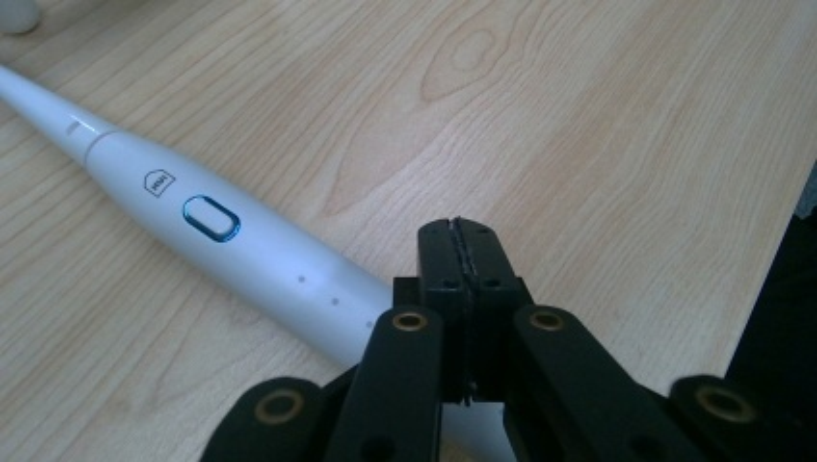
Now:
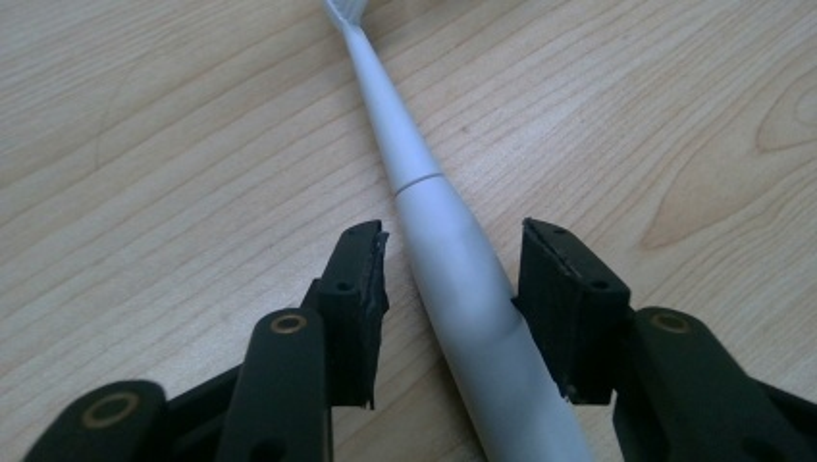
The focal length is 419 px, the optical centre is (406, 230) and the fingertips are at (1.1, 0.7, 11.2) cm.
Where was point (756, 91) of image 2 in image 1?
[415, 52]
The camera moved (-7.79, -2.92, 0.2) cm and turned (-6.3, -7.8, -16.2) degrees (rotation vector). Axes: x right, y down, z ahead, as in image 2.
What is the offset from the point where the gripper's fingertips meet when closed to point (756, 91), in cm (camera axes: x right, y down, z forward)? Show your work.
Same point in image 1: (415, 52)
Lens distortion: small
With the camera's turn undone = (415, 52) rotated by (6.3, 7.8, 16.2) degrees = (534, 10)
Disparity in x = 534 − 756 = -222 px
Pixels from centre = 534 − 406 = 128 px
Depth = (focal length × move right − pixels from centre × move ahead) / disparity = (419 × (-7.79) − 128 × 0.2) / (-222) = (-3264.01 − 25.6) / (-222) = -3289.61 / (-222) = 14.8 cm
Right of the camera ≈ 12.5 cm
Down from the camera ≈ -5.0 cm
From the fingertips = (right, down, depth) − fingertips = (12.5, -5.0, 14.8) − (1.1, 0.7, 11.2) = (11.4, -5.7, 3.6) cm
If I closed now, would that point be between the fingertips? no
